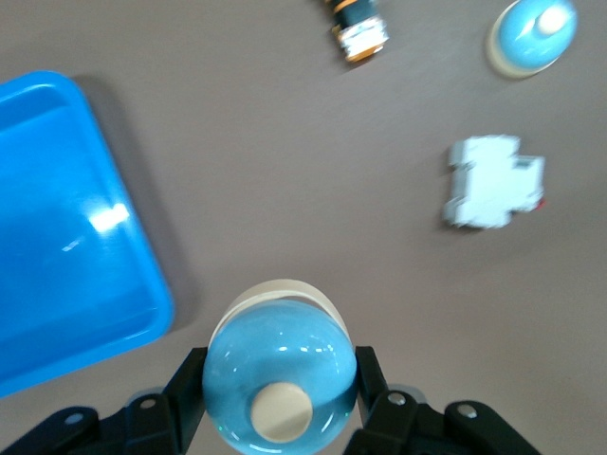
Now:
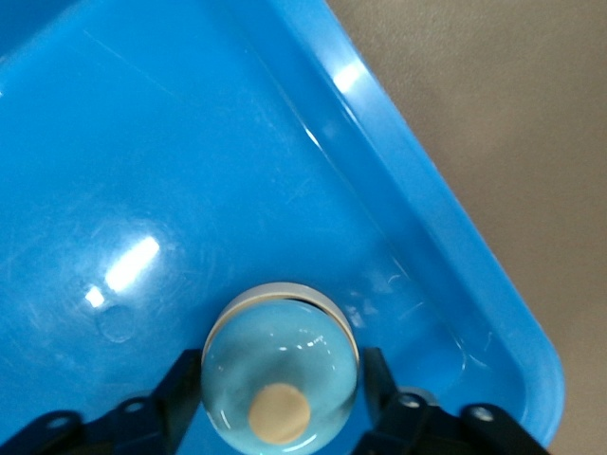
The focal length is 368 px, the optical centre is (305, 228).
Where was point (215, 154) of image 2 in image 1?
[70, 188]
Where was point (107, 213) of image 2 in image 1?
[21, 200]
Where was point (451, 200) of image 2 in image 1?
[136, 231]
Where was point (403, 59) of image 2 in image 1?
[154, 169]
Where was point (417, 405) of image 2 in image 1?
on the gripper
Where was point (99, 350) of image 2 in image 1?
[4, 255]
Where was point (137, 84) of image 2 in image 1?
[44, 152]
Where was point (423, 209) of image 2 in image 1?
[126, 232]
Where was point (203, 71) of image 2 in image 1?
[71, 154]
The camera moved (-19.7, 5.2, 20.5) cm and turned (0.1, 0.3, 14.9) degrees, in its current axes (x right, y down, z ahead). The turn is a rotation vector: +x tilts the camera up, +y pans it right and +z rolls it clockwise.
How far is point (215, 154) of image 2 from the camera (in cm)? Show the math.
Same point in image 1: (70, 188)
Lens distortion: small
Corrected for the turn = (70, 188) rotated by (-0.1, -0.3, -14.9) degrees = (65, 251)
Shift in x = 65 − 215 = -150 px
Pixels from centre = 65 − 305 = -240 px
Depth = (focal length × move right − pixels from centre × move ahead) / shift = (368 × (-19.7) − (-240) × 20.5) / (-150) = (-7249.6 − (-4920)) / (-150) = -2329.6 / (-150) = 15.5 cm
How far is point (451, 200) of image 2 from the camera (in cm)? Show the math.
Same point in image 1: (136, 231)
Lens distortion: small
Corrected for the turn = (136, 231) rotated by (-0.1, -0.3, -14.9) degrees = (140, 275)
Shift in x = 140 − 451 = -311 px
Pixels from centre = 140 − 305 = -165 px
Depth = (focal length × move right − pixels from centre × move ahead) / shift = (368 × (-19.7) − (-165) × 20.5) / (-311) = (-7249.6 − (-3382.5)) / (-311) = -3867.1 / (-311) = 12.4 cm
